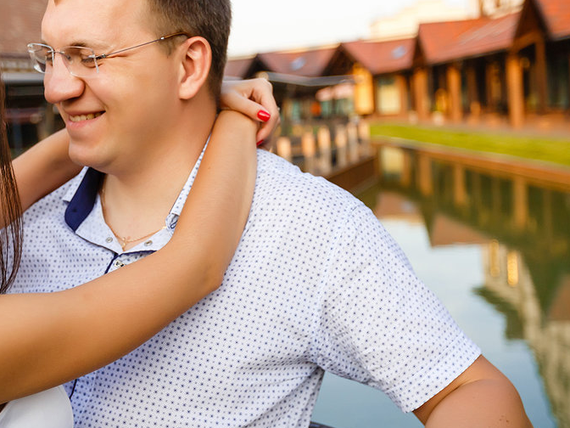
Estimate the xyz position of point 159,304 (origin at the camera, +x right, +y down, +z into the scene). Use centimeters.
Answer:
(-21, 15, 122)

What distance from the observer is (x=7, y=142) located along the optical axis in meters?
1.28

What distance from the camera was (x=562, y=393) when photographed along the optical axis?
5022mm

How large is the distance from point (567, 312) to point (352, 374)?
19.1ft

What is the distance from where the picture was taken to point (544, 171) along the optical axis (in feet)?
49.1

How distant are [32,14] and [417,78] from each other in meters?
22.3

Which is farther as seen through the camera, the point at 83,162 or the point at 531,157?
the point at 531,157

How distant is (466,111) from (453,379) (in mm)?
33646

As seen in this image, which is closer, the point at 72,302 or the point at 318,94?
the point at 72,302

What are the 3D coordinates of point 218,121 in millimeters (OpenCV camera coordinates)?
(-160, -222, 1737)

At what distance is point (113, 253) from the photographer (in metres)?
1.63

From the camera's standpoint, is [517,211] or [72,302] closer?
[72,302]

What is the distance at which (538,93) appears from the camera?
22.9 m

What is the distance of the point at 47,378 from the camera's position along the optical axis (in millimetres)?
1110

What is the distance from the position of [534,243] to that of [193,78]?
27.8 ft

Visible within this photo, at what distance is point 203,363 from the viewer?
1452 millimetres

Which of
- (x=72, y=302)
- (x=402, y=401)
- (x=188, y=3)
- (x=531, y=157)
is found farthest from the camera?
(x=531, y=157)

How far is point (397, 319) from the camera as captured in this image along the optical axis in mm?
1410

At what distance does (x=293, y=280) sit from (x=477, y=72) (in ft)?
106

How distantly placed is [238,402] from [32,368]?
1.61 feet

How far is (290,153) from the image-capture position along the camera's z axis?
13406 mm

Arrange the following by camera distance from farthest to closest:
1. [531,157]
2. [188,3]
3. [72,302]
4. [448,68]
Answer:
[448,68], [531,157], [188,3], [72,302]

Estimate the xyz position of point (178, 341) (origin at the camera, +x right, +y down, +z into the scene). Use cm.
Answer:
(-21, 25, 146)
